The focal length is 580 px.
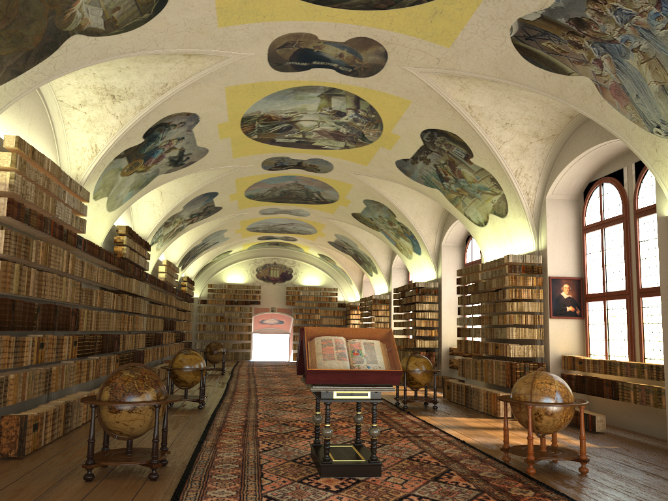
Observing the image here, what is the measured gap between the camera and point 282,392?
17.9 meters

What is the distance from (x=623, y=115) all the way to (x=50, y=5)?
8929 millimetres

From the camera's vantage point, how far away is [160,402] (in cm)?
736

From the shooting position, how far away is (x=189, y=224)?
24011 mm

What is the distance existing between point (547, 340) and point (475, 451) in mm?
5261

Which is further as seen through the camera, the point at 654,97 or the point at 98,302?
the point at 98,302

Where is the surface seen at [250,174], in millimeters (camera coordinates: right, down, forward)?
(-2910, -3064, 20236)

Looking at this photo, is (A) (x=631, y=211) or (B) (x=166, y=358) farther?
(B) (x=166, y=358)

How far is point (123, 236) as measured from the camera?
54.1ft

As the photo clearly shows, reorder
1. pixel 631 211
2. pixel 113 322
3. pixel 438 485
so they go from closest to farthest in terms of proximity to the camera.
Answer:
pixel 438 485
pixel 631 211
pixel 113 322

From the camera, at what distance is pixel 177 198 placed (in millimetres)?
19975

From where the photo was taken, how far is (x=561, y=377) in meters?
13.5

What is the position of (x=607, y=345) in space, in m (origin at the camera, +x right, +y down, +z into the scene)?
(6.04, 1.84, 12.77)

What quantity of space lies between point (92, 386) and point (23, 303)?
7.45 m

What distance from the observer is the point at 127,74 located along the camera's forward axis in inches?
447

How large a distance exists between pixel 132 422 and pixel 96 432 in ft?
12.4

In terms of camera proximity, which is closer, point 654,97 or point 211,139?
point 654,97

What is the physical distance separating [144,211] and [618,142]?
49.1 feet

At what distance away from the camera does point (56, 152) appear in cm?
1236

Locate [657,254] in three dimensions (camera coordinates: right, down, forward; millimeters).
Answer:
(6364, -144, 11388)

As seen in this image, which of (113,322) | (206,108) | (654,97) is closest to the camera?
(654,97)

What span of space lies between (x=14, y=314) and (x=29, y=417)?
5.20 feet

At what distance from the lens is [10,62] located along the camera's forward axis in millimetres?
8040
